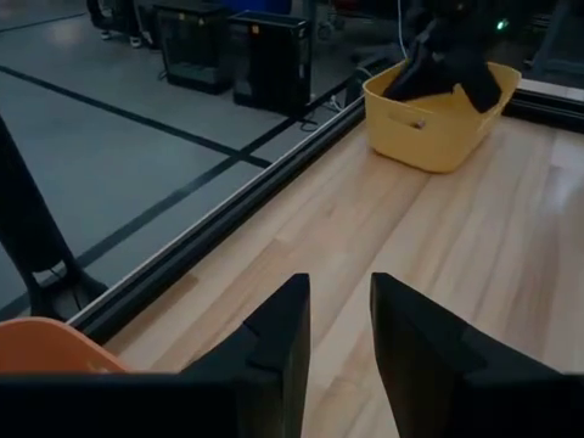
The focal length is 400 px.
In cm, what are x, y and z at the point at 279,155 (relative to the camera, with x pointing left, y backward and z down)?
(6.7, -211.0, -34.0)

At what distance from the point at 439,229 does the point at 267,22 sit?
7.253 feet

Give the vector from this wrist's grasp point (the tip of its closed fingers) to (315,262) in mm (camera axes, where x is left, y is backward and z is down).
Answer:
(-9, -242, 18)

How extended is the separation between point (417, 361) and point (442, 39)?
412mm

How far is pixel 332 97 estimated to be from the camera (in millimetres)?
2663

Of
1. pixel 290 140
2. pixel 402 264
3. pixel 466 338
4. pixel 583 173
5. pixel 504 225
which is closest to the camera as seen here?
pixel 466 338

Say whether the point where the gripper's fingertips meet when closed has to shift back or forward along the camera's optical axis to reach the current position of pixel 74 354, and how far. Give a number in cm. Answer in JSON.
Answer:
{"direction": "forward", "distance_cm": 9.8}

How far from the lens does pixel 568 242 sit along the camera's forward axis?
0.37 m

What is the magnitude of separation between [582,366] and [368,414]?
15.9cm

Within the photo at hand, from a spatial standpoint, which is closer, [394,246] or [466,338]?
[466,338]

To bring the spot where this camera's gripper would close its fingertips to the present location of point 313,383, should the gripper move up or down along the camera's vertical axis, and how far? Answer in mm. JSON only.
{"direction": "down", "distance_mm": 90}

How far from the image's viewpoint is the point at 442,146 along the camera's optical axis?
0.44 meters

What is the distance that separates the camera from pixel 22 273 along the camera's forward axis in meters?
1.14

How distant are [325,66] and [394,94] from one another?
2.82 metres

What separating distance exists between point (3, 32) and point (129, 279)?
488.6 centimetres

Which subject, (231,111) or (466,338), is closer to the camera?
(466,338)

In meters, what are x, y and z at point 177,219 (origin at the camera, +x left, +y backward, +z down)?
(0.491, -1.696, 0.003)

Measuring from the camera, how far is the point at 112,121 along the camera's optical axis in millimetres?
2425

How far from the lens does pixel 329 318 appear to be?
30.4cm

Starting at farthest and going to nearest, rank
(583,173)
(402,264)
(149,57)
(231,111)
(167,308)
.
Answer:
(149,57)
(231,111)
(583,173)
(402,264)
(167,308)

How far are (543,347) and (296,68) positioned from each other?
7.476ft

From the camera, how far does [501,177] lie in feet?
1.50

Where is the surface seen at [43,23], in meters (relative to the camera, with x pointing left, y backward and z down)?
(2.598, -4.151, -2.040)

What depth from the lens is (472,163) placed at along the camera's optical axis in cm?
47.8

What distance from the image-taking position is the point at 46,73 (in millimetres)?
3048

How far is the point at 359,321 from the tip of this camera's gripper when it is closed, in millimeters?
204

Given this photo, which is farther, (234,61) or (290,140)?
(234,61)
